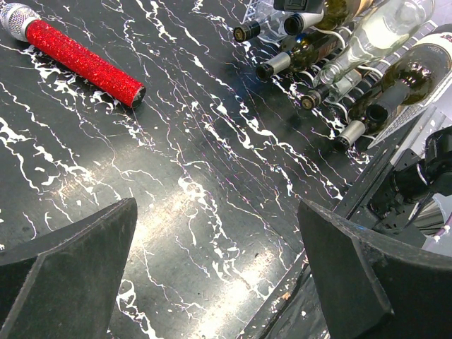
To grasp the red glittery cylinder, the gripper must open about 1.5 inches.
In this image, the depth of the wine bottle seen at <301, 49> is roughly 20.3 inches.
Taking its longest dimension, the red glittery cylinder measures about 7.6 inches.
